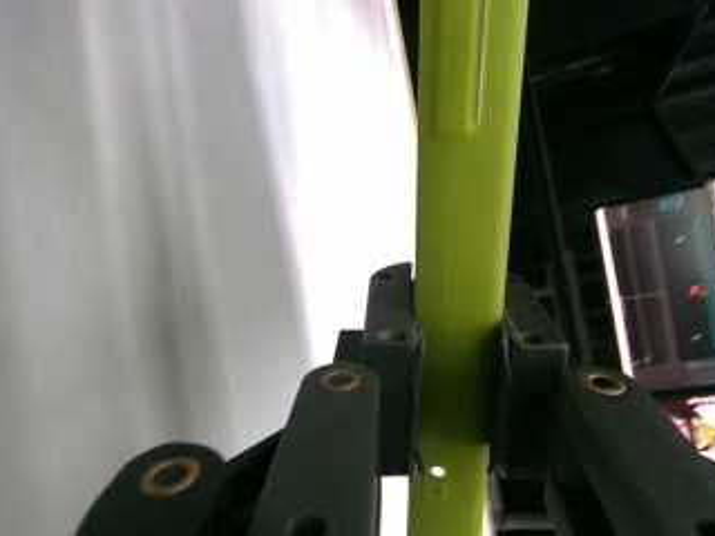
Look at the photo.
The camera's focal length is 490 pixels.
So how far is the surface at (x=691, y=280) from the surface at (x=311, y=152)? Use a full sentence.
Going straight from the surface at (x=691, y=280) to the surface at (x=311, y=152) covers 1415 mm.
How far is the surface at (x=378, y=99) away from the surface at (x=407, y=300)? Reply in plain English.
Straight-line distance, the surface at (x=378, y=99) to the surface at (x=407, y=300): 304 mm.
For this image, determine the depth of the surface at (x=378, y=99). Use a full sentence.
The surface at (x=378, y=99) appears at a camera distance of 360 mm.
camera to the surface at (x=499, y=398) distance pls
Use a full sentence.
Measured from the camera, the surface at (x=499, y=398) is 76 mm away.
Tell me how far into the scene the surface at (x=329, y=195) sits, measured from the camera. Use a full sentence.
The depth of the surface at (x=329, y=195) is 260 mm.
